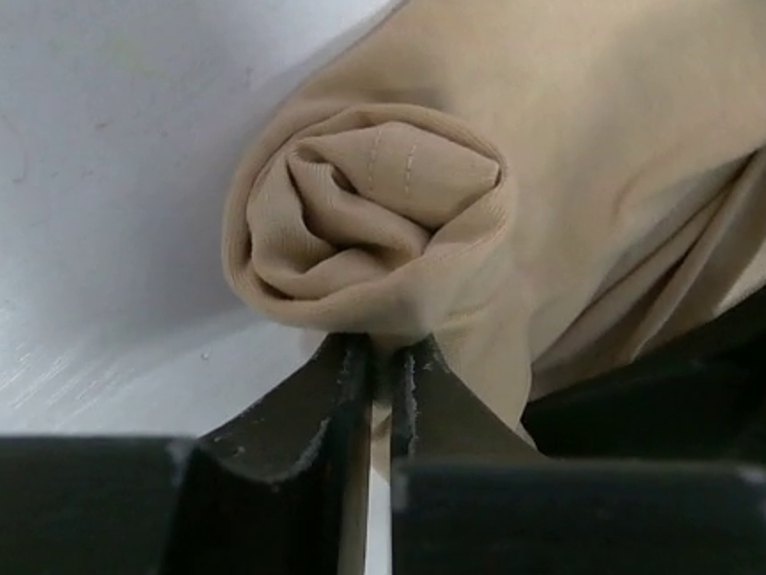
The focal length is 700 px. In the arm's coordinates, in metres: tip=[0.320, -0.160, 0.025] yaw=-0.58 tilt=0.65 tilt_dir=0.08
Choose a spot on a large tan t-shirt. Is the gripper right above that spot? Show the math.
Large tan t-shirt: at (722, 31)
Spot straight below the gripper: (357, 288)
Offset right in the picture ~ 0.108 m
Offset up in the picture ~ 0.049 m
Picture right, in the arm's axes = (cos(yaw), sin(yaw)) = (cos(-0.58), sin(-0.58)) = (0.836, -0.548)
Picture up, in the arm's axes = (-sin(yaw), cos(yaw)) = (0.548, 0.836)
Move = offset right * picture right + offset up * picture up = 0.108 * (0.836, -0.548) + 0.049 * (0.548, 0.836) = (0.117, -0.018) m
Goal = tip + move = (0.320, -0.160) + (0.117, -0.018) = (0.437, -0.178) m
Length of the move = sqrt(0.117**2 + (-0.018)**2) = 0.118 m
Lined up (within 0.02 m)? 0.118 >= 0.02, so no
